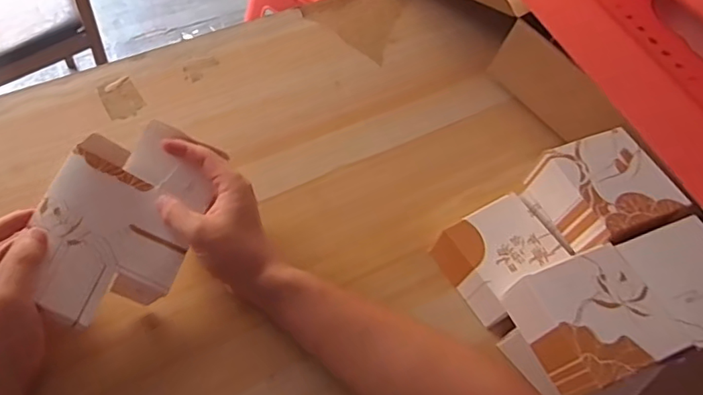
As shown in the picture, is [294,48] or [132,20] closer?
[294,48]

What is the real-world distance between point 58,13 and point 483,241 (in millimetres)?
988

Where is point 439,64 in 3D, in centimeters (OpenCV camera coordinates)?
(10.5, -16.6, 67.9)

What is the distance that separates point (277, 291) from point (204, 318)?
0.09 meters

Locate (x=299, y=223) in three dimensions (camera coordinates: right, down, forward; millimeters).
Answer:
(-57, 26, 559)

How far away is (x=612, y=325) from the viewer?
0.44 meters

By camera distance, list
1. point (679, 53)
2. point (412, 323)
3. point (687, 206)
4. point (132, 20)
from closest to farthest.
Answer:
point (412, 323)
point (687, 206)
point (679, 53)
point (132, 20)

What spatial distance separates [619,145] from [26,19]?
108.5cm

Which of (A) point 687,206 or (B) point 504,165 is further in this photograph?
(B) point 504,165

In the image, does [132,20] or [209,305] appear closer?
[209,305]

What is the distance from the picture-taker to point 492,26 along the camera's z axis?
2.327 ft

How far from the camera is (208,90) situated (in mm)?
607

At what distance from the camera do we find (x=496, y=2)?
0.61 meters

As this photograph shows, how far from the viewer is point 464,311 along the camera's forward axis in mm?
538

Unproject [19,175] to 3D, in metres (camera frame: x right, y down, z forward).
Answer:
(-0.346, -0.021, 0.511)

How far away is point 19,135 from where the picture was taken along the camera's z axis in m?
0.53

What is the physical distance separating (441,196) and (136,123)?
0.34 meters

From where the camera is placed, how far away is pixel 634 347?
1.422ft

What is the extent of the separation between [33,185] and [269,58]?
1.009ft

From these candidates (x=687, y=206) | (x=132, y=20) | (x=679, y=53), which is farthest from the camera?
(x=132, y=20)

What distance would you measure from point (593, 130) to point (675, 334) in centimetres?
24.6

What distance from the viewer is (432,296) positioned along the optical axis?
54.6 centimetres

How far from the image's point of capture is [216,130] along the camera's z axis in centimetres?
59.1
